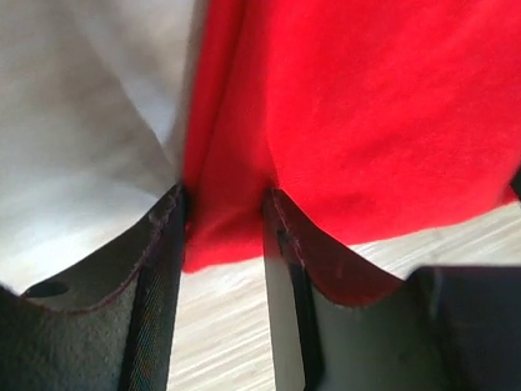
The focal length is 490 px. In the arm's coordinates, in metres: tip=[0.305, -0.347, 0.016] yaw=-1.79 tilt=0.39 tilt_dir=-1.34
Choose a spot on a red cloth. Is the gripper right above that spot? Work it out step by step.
Red cloth: pixel (422, 15)
Where the gripper would land: (225, 197)
Offset right in the image ≈ 0.056 m
Offset up in the image ≈ 0.051 m
Image right, in the arm's axes = (cos(yaw), sin(yaw)) = (cos(-1.79), sin(-1.79)) = (-0.217, -0.976)
Image up, in the arm's axes = (-sin(yaw), cos(yaw)) = (0.976, -0.217)
Move = offset right * image right + offset up * image up = 0.056 * (-0.217, -0.976) + 0.051 * (0.976, -0.217) = (0.038, -0.066) m
New position = tip + move = (0.305, -0.347) + (0.038, -0.066) = (0.343, -0.413) m
Length of the move = sqrt(0.038^2 + (-0.066)^2) = 0.076 m
Lined up (within 0.02 m)? 0.076 >= 0.02, so no
